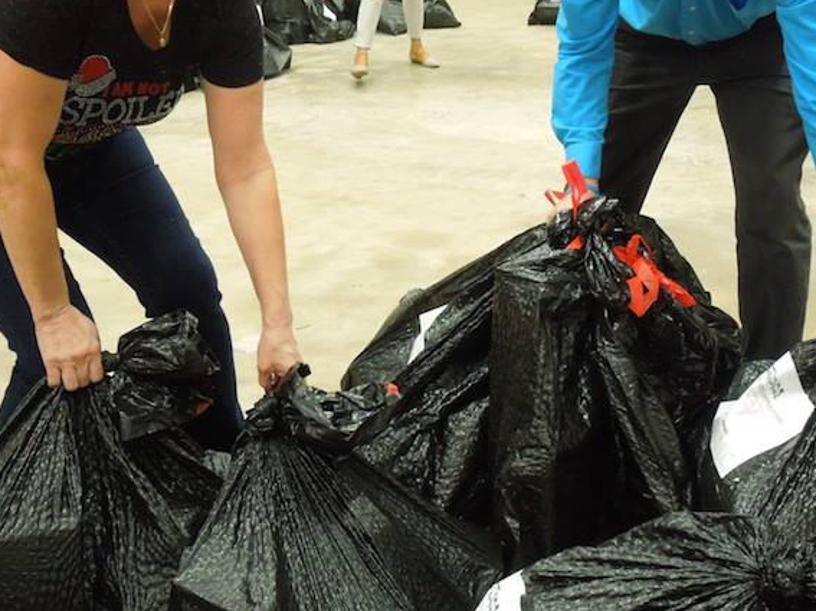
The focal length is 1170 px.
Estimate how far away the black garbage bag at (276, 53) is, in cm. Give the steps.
Endpoints: (271, 28), (271, 79)
Physical size ≈ 24.0 cm
Size in pixels = 79 − 28 = 51 px
Depth = focal length × physical size ÷ size in pixels = 1170 × 24.0 ÷ 51 = 550.6 cm
